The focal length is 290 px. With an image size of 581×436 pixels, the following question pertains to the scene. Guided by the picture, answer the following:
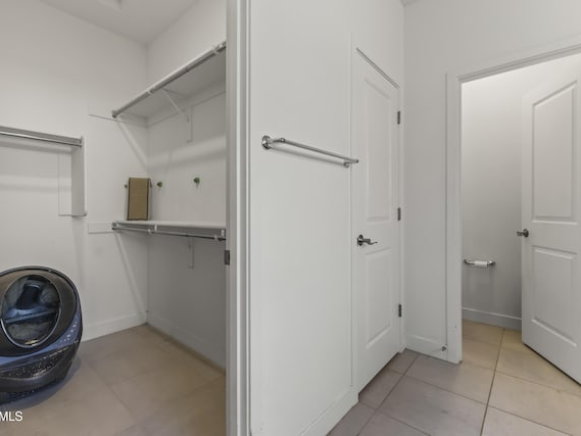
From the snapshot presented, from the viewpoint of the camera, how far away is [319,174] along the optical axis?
56.7 inches

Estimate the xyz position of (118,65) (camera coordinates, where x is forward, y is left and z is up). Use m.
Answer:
(2.70, 1.64, 1.45)

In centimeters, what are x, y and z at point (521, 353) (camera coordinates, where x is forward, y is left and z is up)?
(233, -177, -104)

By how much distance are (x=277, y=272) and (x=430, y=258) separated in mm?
1577

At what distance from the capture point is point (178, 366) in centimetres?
209

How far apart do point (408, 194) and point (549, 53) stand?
3.87 ft

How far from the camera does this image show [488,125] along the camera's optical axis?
9.72 ft

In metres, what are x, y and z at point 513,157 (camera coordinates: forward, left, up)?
(2.85, -2.09, 0.57)

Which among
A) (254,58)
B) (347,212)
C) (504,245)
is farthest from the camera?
(504,245)

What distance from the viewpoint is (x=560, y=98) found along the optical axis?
2121 mm

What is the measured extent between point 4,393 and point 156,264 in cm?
138

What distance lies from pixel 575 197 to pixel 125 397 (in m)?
3.11

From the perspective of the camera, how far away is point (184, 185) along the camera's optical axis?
8.11 ft

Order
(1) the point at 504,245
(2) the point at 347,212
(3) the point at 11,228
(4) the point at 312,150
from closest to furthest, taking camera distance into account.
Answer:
(4) the point at 312,150, (2) the point at 347,212, (3) the point at 11,228, (1) the point at 504,245

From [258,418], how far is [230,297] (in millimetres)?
472

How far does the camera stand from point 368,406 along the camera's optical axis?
1.67 metres

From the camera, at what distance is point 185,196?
2.46 meters

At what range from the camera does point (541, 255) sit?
2290mm

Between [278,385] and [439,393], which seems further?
[439,393]

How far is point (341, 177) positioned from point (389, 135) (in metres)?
0.81

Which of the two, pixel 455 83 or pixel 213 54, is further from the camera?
pixel 455 83

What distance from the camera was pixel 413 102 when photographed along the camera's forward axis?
238 cm

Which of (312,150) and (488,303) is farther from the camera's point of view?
(488,303)
